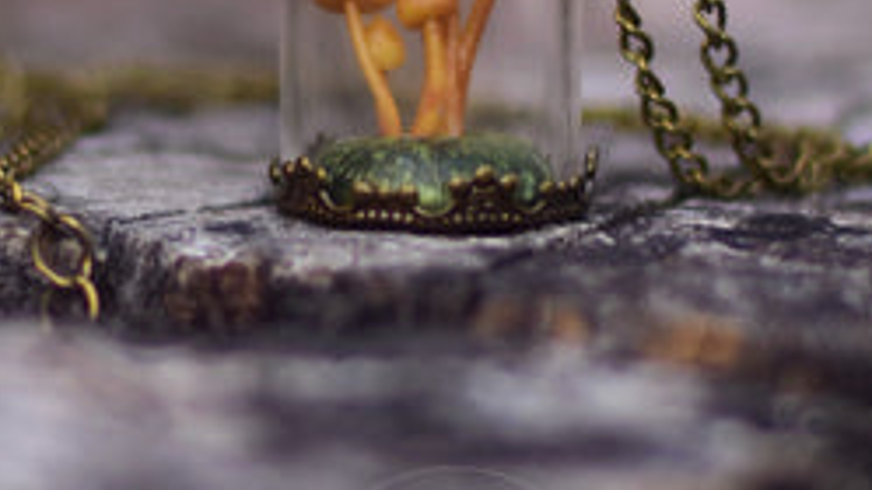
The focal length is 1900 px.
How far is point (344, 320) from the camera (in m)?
0.117
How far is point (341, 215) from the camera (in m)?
0.128
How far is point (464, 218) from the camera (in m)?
0.127
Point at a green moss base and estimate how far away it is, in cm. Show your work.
Pixel: (428, 183)
Edges: (274, 180), (586, 187)
Size in the image = √((586 - 274)² + (187 - 180)²) = 312 px
Real size ≈ 2.1 cm
Depth = focal length · real size / size in the image = 1900 · 2.1 / 312 = 12.8 cm
